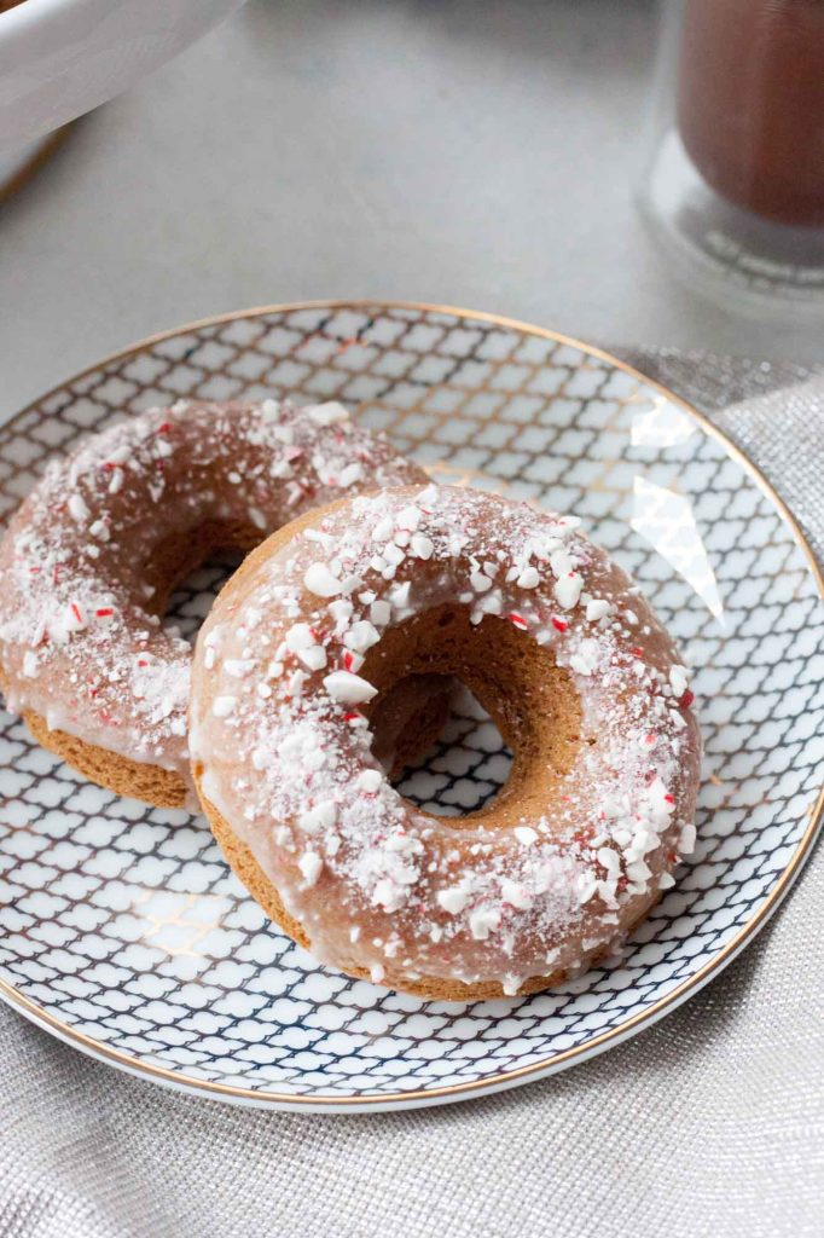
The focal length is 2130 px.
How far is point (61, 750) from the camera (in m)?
0.34
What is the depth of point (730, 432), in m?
0.38
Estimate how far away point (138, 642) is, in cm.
33.5
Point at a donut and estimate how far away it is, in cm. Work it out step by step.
Position in the image: (534, 696)
Edges: (260, 548), (627, 930)
Apparent size = √((627 - 260)² + (930 - 548)²) = 530 px
Physical size ≈ 7.8 cm
Depth = focal length · physical size / apparent size = 2130 · 7.8 / 530 = 31.3 cm
